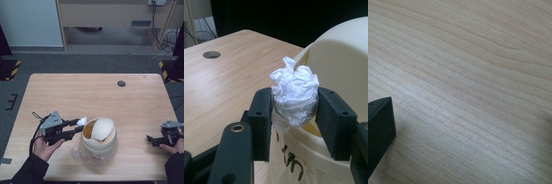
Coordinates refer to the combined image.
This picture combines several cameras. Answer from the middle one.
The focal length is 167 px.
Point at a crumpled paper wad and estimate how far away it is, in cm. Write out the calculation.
Position in the image: (295, 92)
Edge pixels: (272, 73), (316, 109)
Apparent size = √((316 - 272)² + (109 - 73)²) = 57 px
Actual size ≈ 3.6 cm
Depth = focal length · actual size / apparent size = 167 · 3.6 / 57 = 10.5 cm
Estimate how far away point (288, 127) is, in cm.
10.6
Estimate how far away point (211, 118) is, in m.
0.302
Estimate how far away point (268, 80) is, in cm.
41.8
